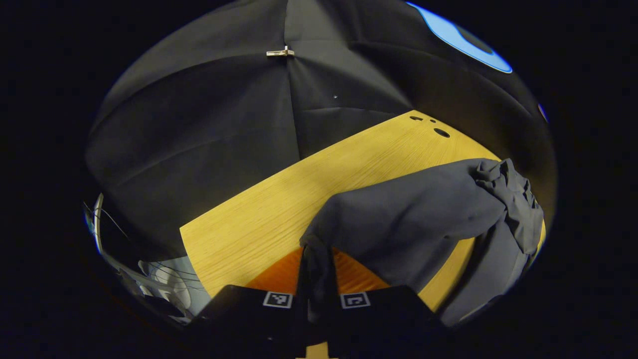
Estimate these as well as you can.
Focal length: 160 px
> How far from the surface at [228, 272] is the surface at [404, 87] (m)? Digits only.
0.684
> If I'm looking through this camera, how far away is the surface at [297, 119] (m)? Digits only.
0.528
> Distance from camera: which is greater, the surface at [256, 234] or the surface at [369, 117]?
surface at [369, 117]
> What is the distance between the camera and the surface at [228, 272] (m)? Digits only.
0.120
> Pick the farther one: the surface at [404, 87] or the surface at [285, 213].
surface at [404, 87]
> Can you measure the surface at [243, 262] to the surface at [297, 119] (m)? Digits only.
0.528
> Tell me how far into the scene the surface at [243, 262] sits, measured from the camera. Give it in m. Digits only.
0.132
